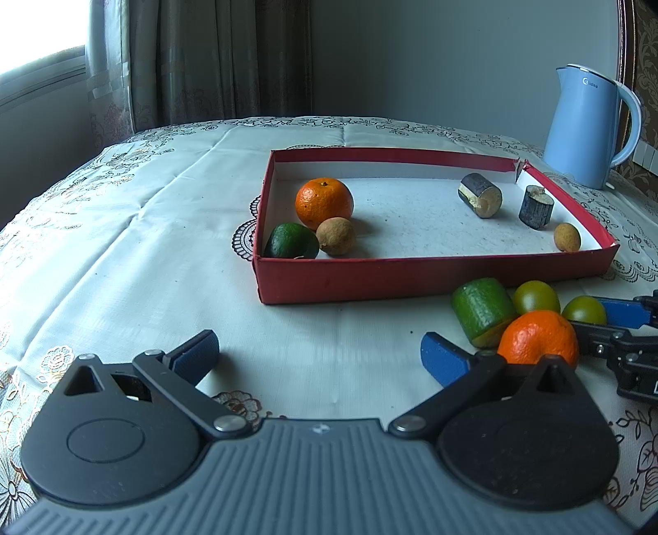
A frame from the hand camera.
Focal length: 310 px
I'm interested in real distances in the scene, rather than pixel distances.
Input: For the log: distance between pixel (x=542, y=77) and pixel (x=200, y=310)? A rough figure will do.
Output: 125 cm
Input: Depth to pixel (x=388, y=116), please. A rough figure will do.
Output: 113 cm
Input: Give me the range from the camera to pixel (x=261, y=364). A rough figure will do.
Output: 14 cm
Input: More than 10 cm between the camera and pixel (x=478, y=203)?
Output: yes
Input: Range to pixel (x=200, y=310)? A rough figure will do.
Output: 17 cm
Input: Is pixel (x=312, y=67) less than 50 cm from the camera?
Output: no
